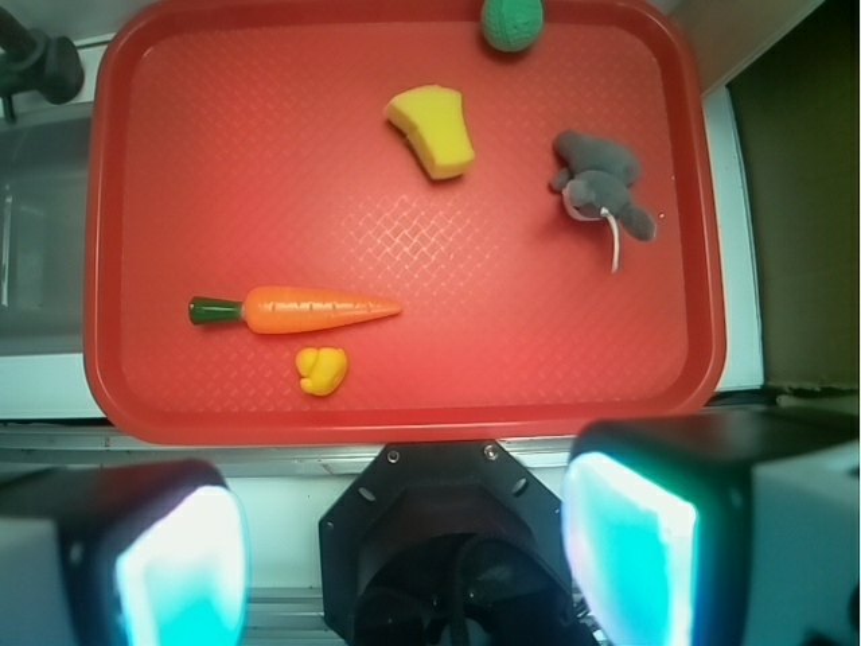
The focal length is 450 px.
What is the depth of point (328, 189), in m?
0.30
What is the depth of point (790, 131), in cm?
27.0
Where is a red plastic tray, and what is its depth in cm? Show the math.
Location: (405, 403)
Edge pixels: (88, 222), (715, 222)
Span in pixels = 715 - 88 = 627 px
True span ≈ 42.0 cm
Distance from the camera = focal length * true span / span in pixels = 450 * 42.0 / 627 = 30.1 cm
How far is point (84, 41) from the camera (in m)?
0.31
